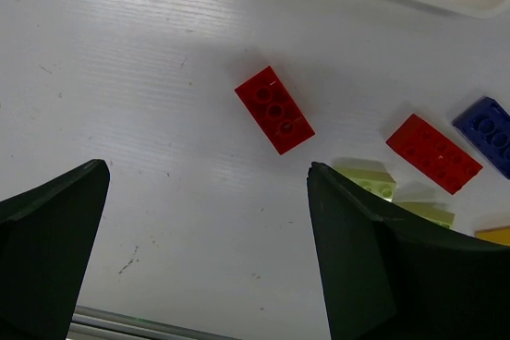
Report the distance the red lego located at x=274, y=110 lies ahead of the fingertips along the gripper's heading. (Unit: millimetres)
102 millimetres

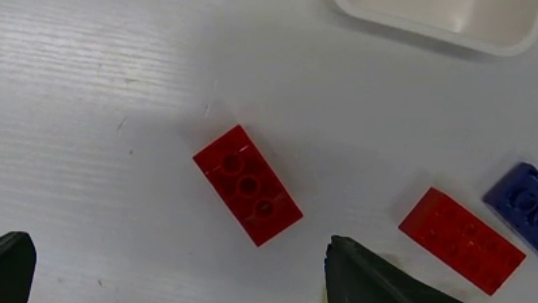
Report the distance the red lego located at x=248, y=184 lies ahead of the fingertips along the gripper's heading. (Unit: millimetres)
106 millimetres

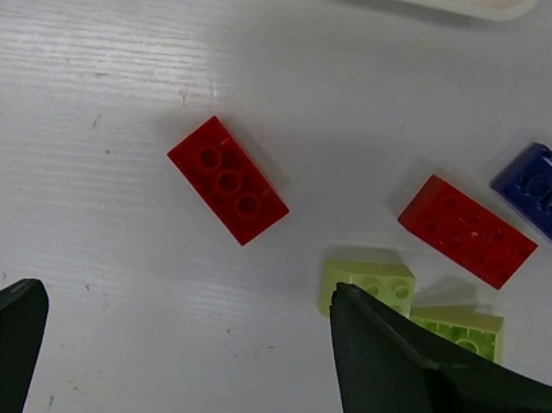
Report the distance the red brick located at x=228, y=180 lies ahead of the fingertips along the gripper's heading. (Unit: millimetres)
113 millimetres

